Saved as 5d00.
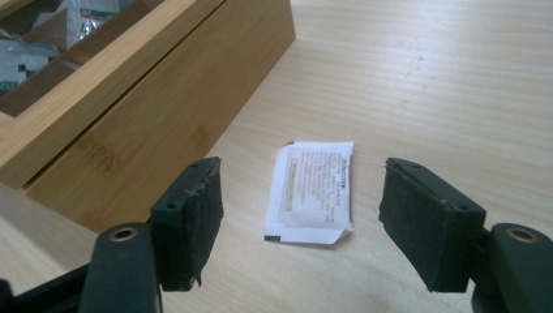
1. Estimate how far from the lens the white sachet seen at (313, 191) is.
16.7 cm
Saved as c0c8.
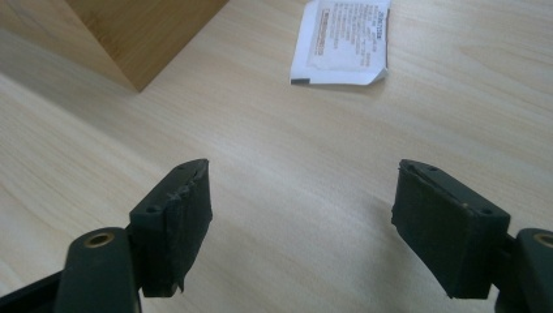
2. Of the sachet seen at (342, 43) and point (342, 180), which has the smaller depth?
Point (342, 180)
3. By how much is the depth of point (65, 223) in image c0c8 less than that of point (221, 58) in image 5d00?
6.6 cm
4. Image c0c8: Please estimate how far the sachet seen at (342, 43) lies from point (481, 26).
8.0 cm
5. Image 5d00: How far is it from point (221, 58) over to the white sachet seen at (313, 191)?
10.8 cm
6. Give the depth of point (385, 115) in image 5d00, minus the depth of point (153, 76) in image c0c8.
3.8 cm
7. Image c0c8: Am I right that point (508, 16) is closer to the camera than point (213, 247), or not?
No
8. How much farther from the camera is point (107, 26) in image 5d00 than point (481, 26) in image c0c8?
4.1 cm
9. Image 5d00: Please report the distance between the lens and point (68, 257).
18.1 cm
